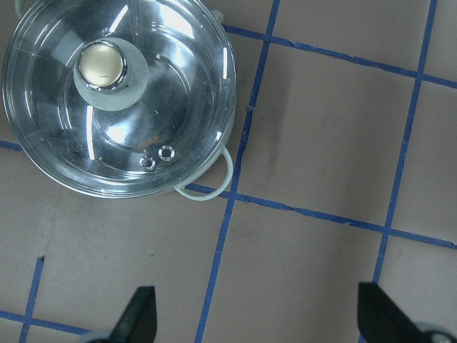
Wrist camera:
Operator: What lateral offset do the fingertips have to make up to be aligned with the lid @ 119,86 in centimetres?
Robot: Left 11.1 centimeters
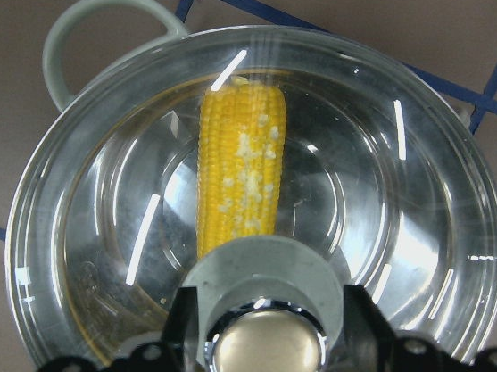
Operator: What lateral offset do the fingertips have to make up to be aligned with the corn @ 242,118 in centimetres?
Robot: Left 1.1 centimeters
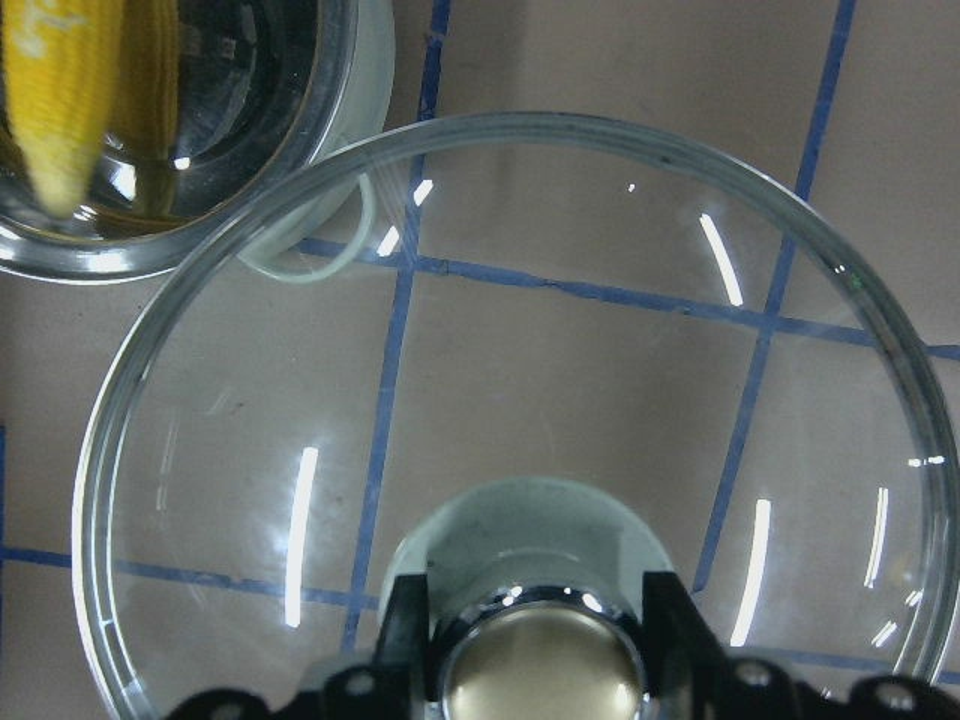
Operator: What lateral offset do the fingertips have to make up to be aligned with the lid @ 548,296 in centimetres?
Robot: Right 2.7 centimeters
